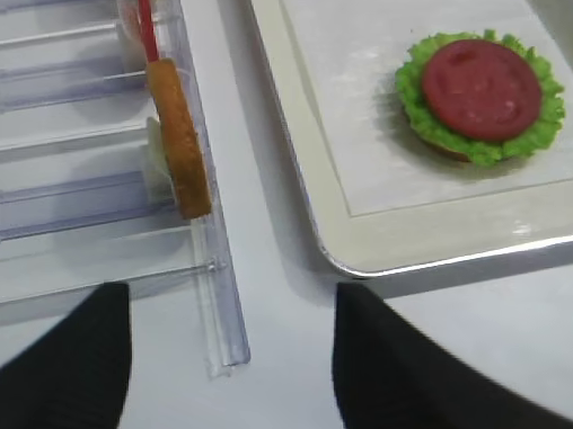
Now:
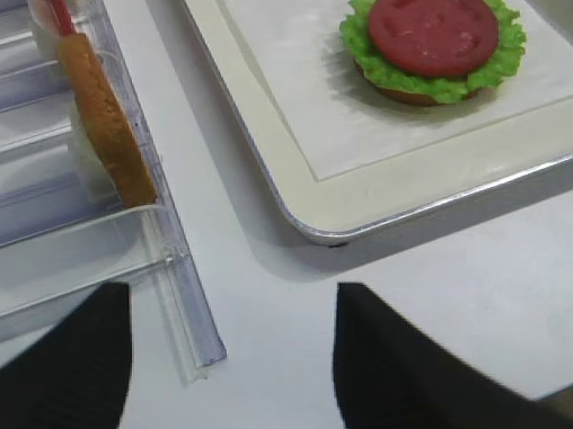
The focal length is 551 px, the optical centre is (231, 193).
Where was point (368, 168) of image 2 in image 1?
[399, 212]
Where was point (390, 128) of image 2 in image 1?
[425, 178]
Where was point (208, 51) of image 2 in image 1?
[271, 76]
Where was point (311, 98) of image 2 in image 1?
[358, 135]
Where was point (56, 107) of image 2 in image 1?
[127, 103]
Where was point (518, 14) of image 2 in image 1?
[562, 88]
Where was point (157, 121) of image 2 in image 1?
[215, 133]
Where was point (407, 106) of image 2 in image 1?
[445, 158]
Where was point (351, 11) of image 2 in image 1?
[409, 59]
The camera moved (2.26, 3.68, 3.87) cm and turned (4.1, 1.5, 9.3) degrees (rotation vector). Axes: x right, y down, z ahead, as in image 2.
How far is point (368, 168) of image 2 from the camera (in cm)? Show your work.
In image 1: (399, 212)
Lens distortion: small
Without the rotation = (399, 212) rotated by (-4.1, -1.5, -9.3) degrees = (388, 225)
Parallax in y = 225 - 168 = 57 px
Pixels from centre = 225 - 193 = 32 px
Depth = (focal length * move down - pixels from centre * move ahead) / parallax = (551 * 3.68 - 32 * 3.87) / 57 = (2027.68 - 123.84) / 57 = 1903.84 / 57 = 33.4 cm
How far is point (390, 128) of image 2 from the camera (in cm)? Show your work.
In image 1: (425, 178)
Lens distortion: small
Without the rotation = (425, 178) rotated by (-4.1, -1.5, -9.3) degrees = (407, 188)
Parallax in y = 188 - 128 = 60 px
Pixels from centre = 188 - 193 = -5 px
Depth = (focal length * move down - pixels from centre * move ahead) / parallax = (551 * 3.68 - (-5) * 3.87) / 60 = (2027.68 - (-19.35)) / 60 = 2047.03 / 60 = 34.1 cm
